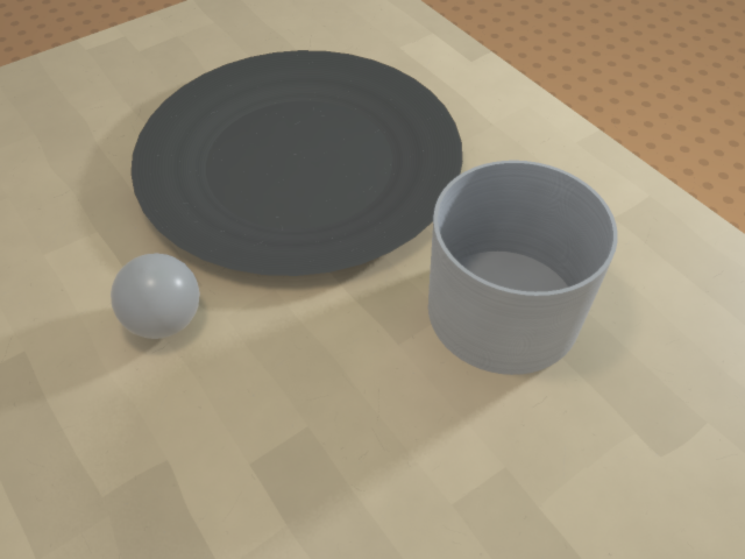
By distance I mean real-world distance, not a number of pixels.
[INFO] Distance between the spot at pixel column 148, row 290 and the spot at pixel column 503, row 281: 25 centimeters
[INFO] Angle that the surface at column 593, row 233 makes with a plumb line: 1°
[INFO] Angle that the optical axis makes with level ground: 52°
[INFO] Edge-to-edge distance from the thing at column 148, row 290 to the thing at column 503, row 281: 15 centimeters
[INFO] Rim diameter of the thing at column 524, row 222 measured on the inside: 11 centimeters
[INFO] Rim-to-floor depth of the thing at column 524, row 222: 9 centimeters
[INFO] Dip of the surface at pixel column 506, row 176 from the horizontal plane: 89°
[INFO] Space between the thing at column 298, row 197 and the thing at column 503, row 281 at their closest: 3 centimeters
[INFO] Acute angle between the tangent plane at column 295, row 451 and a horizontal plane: 0°
